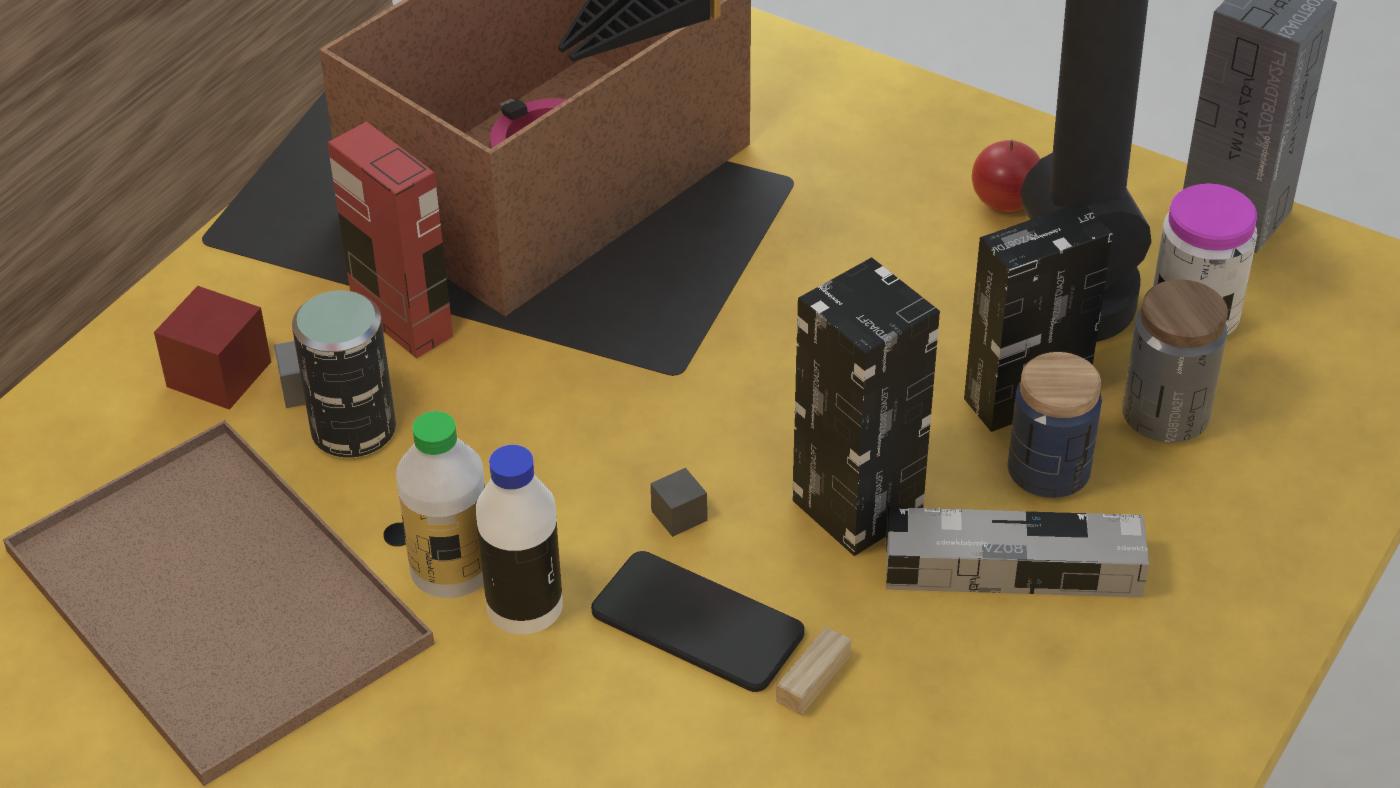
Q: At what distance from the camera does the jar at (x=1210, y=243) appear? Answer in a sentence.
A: It's 1.84 metres away.
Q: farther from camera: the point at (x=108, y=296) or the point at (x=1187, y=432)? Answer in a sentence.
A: The point at (x=108, y=296) is deeper.
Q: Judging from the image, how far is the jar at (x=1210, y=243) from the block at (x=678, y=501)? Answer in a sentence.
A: The distance is about 0.46 metres.
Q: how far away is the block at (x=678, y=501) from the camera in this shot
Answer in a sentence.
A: The block at (x=678, y=501) sits about 1.76 metres away.
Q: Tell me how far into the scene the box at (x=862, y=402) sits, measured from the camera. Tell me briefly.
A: Approximately 1.64 metres.
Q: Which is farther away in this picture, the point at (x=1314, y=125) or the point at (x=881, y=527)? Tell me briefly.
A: The point at (x=1314, y=125), I'd say.
